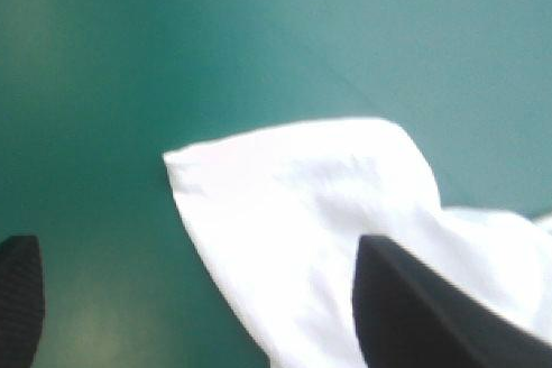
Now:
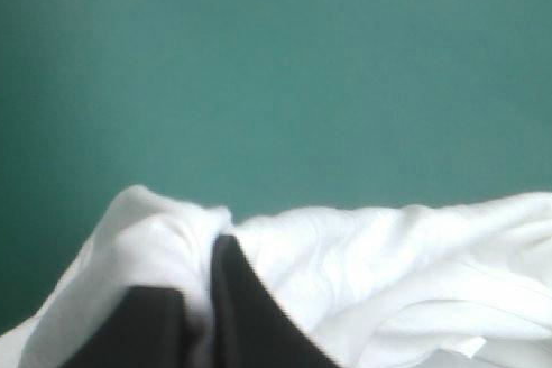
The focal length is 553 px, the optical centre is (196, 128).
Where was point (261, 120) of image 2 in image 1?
out of view
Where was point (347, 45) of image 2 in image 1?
out of view
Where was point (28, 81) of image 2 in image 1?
out of view
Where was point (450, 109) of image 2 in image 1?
out of view
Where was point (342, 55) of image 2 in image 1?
out of view
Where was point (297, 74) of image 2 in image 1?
out of view
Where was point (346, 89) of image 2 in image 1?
out of view
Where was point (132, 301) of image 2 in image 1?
on the gripper
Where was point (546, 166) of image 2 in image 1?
out of view
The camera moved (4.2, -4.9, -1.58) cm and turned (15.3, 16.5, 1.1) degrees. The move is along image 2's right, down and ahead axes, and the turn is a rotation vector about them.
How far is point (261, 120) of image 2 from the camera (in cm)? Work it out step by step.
In image 1: out of view, so can't triangulate
Depth by eye ≈ 31.2 cm
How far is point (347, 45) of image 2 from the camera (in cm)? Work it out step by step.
In image 1: out of view, so can't triangulate
Depth by eye ≈ 33.8 cm
